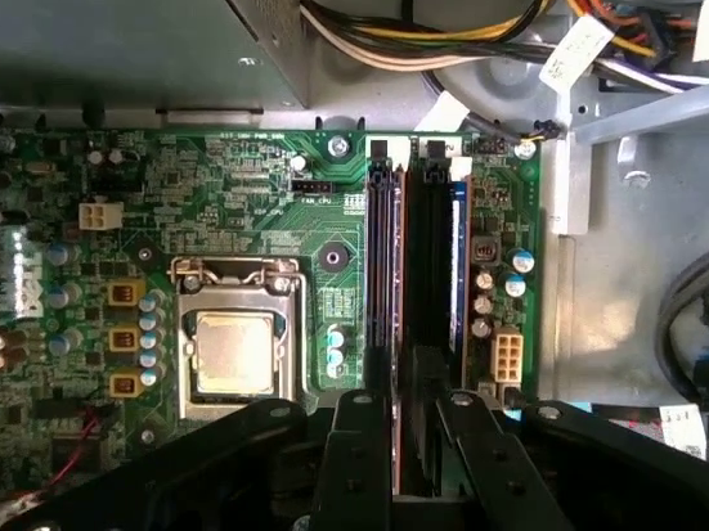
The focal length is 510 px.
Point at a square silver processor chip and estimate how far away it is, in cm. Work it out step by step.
Location: (234, 341)
Edges: (234, 313), (234, 394)
Span in the image = 394 - 313 = 81 px
Physical span ≈ 3.2 cm
Distance = focal length · physical span / span in the image = 510 · 3.2 / 81 = 20.1 cm
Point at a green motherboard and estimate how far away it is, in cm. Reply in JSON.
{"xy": [162, 279], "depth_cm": 20.1}
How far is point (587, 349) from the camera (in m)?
0.219
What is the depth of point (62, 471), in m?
0.208
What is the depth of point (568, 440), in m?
0.098
